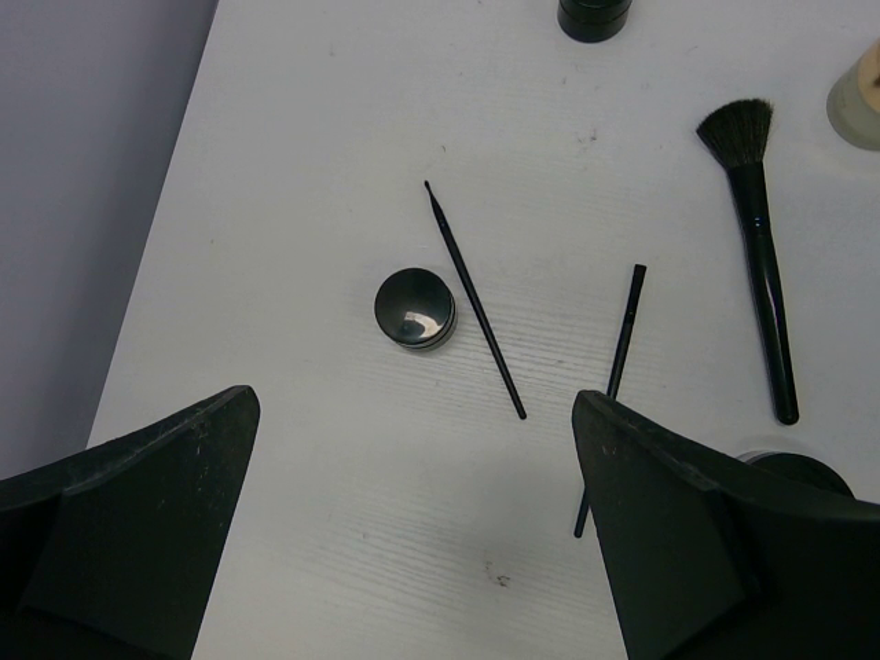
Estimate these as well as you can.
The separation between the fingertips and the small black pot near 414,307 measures 16.0 centimeters.
